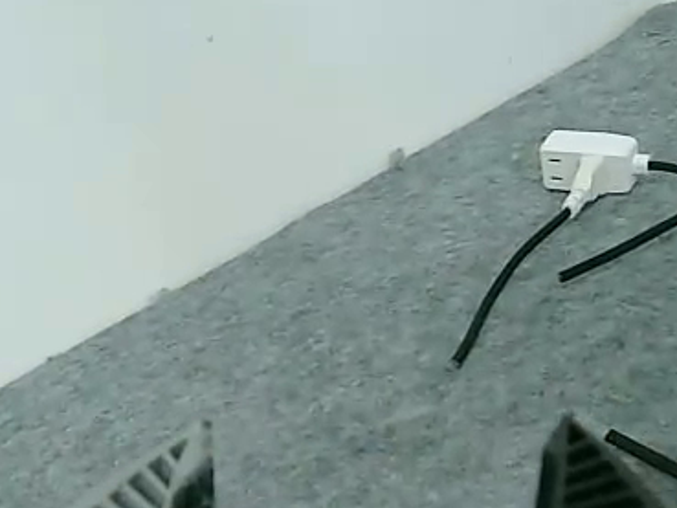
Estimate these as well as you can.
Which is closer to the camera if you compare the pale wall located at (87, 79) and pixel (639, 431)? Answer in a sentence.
Pixel (639, 431) sits closer.

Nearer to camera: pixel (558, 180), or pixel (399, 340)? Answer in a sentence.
Pixel (399, 340) is nearer the lens.

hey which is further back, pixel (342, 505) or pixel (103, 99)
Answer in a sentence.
That's pixel (103, 99).

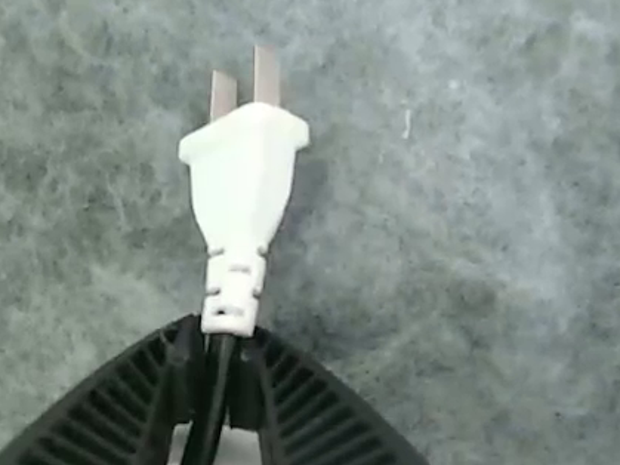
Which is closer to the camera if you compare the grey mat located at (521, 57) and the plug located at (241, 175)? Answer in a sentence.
The plug sits closer.

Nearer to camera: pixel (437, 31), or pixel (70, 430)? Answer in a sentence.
Pixel (70, 430) is nearer the lens.

